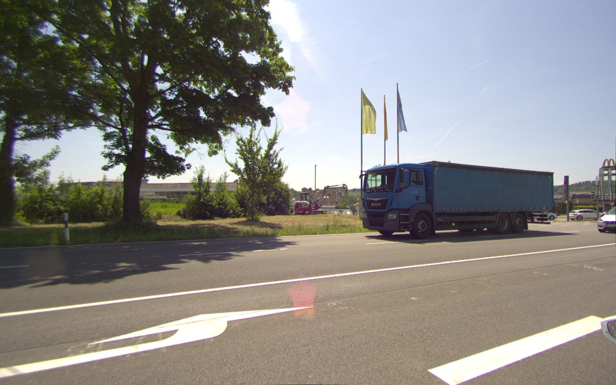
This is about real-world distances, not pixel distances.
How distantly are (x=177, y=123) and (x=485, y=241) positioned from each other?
13645mm

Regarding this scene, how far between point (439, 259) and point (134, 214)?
517 inches

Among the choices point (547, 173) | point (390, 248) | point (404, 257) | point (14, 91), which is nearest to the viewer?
point (404, 257)

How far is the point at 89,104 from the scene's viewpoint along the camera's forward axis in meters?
12.9

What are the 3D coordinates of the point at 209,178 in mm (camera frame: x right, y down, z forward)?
(-9871, -1503, 30835)

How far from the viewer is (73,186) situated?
21.8m

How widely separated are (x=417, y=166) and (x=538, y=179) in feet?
28.8

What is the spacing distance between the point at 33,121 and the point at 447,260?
20.8 meters

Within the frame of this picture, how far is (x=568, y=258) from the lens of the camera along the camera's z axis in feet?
25.6

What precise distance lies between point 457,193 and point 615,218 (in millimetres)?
10400

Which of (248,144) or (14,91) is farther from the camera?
(248,144)

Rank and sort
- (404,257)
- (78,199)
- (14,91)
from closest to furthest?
(404,257) → (14,91) → (78,199)

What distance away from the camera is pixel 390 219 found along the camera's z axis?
13.6 metres

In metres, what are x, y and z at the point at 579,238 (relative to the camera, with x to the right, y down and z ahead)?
(10.47, 1.63, 12.31)

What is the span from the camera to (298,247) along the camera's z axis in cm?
935

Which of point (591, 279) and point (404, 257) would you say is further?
point (404, 257)

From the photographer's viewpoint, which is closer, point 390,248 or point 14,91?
point 390,248

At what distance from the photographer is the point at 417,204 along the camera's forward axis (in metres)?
13.1

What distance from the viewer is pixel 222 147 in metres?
20.7

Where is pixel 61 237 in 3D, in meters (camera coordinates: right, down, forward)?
(-8.40, 1.38, 10.65)

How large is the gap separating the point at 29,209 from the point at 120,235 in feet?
46.9

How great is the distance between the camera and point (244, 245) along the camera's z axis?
9604 millimetres

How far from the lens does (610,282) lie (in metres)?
5.61
